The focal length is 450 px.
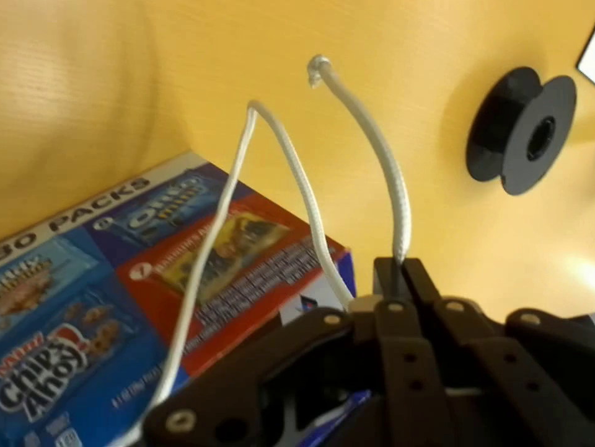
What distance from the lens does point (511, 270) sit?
43.34 inches

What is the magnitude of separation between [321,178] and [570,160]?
741mm

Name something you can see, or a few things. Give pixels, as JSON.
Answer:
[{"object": "white braided rope", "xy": [401, 216]}]

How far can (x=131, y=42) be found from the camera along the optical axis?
0.37 m

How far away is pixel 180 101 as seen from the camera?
0.42 metres

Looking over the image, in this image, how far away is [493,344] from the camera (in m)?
0.10

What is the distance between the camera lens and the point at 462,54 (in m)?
0.62

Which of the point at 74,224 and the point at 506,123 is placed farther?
the point at 506,123

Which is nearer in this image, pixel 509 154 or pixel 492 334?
pixel 492 334

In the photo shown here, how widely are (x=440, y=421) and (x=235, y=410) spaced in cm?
3.9

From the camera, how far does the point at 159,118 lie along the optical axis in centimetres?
41.2

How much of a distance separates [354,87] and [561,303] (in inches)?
54.39

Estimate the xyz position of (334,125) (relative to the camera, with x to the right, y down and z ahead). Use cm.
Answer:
(4.5, -11.7, 53.8)

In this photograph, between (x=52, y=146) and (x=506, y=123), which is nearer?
(x=52, y=146)

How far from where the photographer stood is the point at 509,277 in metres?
1.12

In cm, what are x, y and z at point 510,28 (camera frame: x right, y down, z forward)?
(31.2, -28.6, 65.4)

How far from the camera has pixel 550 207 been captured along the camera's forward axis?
1.06 m

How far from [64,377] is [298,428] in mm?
201
